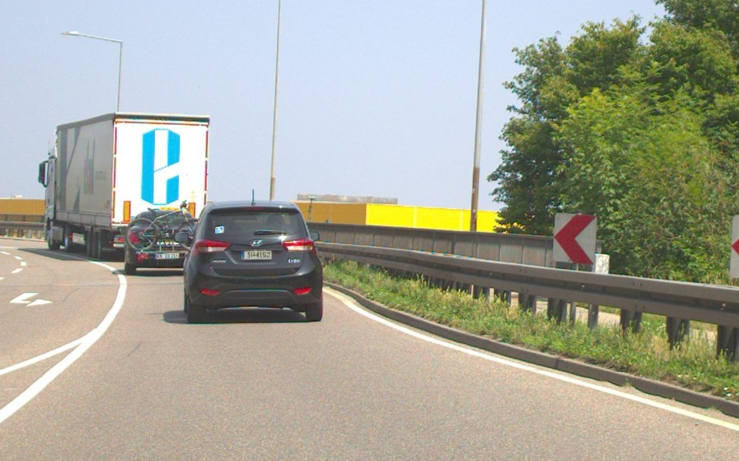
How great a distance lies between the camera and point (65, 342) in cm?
2393

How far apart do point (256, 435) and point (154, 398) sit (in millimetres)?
2977

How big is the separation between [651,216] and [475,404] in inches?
686

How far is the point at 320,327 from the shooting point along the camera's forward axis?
26.8 metres

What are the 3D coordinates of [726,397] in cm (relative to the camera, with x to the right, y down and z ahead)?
(265, 123, 1602)

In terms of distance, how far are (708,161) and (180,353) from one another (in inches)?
508

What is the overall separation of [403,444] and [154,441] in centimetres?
159

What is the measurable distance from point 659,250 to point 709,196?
1143mm

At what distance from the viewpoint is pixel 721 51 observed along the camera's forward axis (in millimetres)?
42946

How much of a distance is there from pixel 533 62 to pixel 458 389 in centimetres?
3138

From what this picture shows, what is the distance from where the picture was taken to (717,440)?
14.2 meters

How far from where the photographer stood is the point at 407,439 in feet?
46.0

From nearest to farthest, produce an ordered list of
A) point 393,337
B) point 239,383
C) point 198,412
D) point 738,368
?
1. point 198,412
2. point 738,368
3. point 239,383
4. point 393,337

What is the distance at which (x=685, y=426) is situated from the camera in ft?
49.3

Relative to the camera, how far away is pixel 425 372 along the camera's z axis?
1989cm

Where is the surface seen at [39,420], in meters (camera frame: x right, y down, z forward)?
(-2.33, 1.33, 15.29)

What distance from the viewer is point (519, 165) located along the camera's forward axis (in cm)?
4854

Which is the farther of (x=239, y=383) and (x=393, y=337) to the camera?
(x=393, y=337)

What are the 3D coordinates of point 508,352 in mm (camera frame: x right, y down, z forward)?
(1420, 1242, 22026)

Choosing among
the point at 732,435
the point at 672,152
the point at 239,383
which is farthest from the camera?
the point at 672,152

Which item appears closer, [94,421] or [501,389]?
[94,421]

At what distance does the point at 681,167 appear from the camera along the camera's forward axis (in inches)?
1280

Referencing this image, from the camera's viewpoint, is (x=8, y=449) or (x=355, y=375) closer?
(x=8, y=449)
